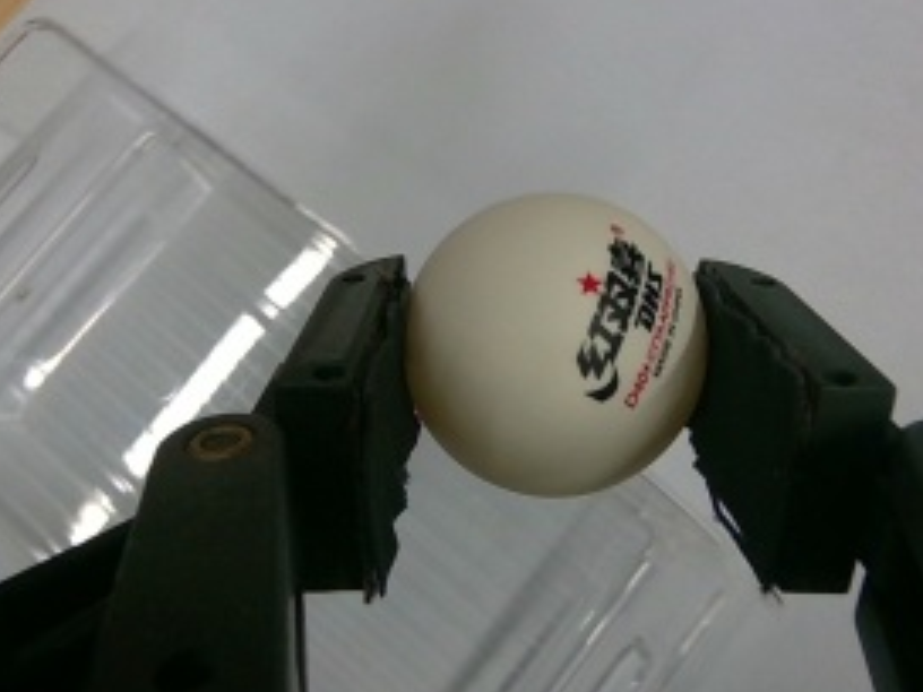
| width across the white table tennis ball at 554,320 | 1.5 in |
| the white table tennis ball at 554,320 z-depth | 3.3 in |
